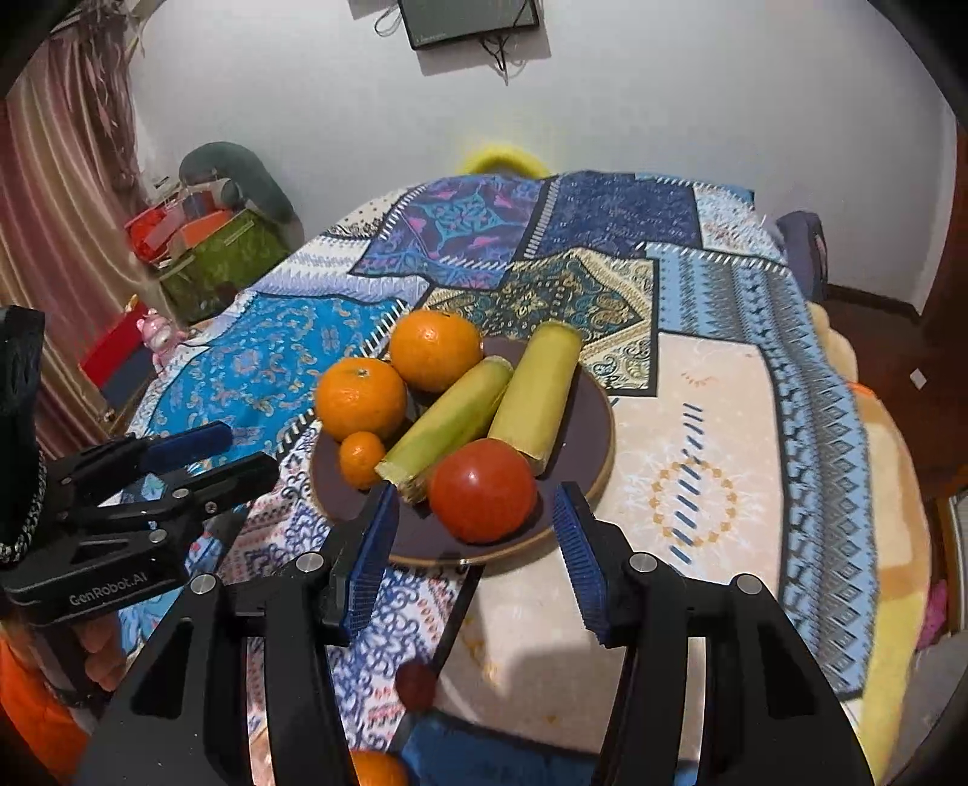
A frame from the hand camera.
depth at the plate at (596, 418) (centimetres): 21.7
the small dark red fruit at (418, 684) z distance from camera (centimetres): 13.4
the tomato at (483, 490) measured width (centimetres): 4.9
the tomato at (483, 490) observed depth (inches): 6.2
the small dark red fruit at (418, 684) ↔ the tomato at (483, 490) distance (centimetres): 9.8
